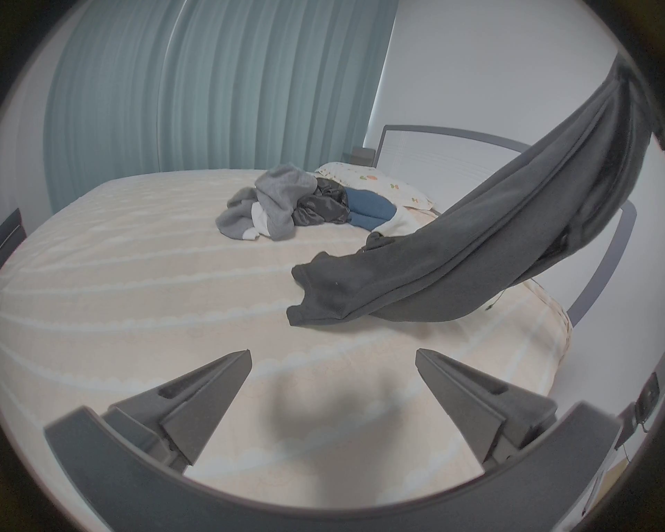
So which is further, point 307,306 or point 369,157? Ranking point 307,306 and point 369,157 by depth, the farther comes out as point 369,157.
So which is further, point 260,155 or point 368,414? Ranking point 260,155 and point 368,414 by depth, the farther comes out as point 260,155.
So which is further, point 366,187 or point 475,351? Ranking point 366,187 and point 475,351 by depth, the farther comes out as point 366,187.
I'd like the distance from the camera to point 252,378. The distance from the camera to point 252,378 is 14.2cm.
